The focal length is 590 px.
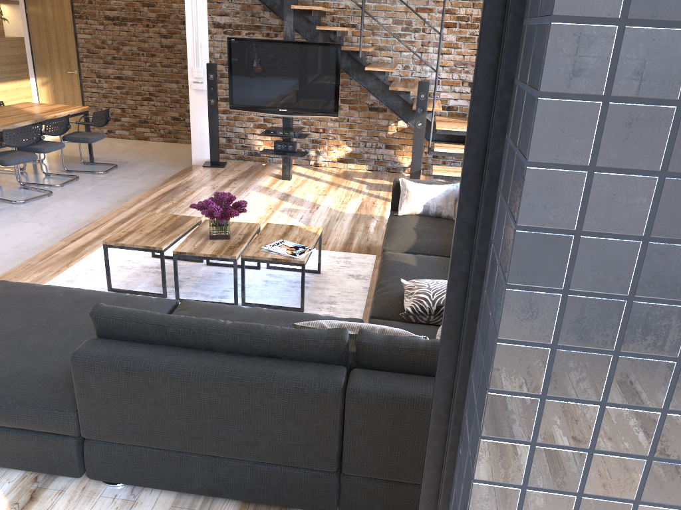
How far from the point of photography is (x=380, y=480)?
2.07 metres

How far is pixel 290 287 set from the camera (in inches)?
159

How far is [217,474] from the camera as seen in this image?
2149mm

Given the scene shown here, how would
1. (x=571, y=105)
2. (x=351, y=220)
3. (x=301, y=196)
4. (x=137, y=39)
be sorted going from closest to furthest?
(x=571, y=105) < (x=351, y=220) < (x=301, y=196) < (x=137, y=39)

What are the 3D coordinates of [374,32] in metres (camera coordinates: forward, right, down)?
(5.93, 0.34, -2.33)

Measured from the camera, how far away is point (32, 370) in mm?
2322

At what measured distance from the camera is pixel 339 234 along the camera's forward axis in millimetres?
5119

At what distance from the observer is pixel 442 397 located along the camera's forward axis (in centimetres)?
72

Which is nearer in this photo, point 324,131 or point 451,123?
point 451,123

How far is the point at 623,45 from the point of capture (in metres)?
0.40

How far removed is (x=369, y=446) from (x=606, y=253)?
5.52 feet

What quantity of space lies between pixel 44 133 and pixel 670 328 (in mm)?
7166

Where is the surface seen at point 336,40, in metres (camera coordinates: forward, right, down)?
(6.41, -0.04, -2.43)

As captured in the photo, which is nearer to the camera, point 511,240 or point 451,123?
point 511,240

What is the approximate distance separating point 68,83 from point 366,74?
5435 mm

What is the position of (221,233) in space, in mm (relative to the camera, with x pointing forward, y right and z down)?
(3826, -770, -199)

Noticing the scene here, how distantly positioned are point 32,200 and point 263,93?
2.71 m

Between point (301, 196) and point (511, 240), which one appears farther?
point (301, 196)

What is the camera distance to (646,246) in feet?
1.47

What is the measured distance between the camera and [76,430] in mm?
2169

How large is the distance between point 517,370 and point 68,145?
9605mm

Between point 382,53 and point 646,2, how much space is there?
6.91 meters

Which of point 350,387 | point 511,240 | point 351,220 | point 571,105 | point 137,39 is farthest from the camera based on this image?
point 137,39
